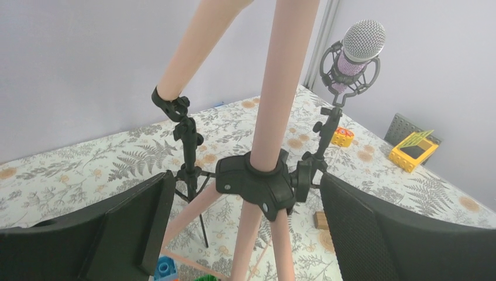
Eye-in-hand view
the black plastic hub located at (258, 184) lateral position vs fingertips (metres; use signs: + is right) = 0.008
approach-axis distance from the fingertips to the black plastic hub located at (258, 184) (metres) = 0.008
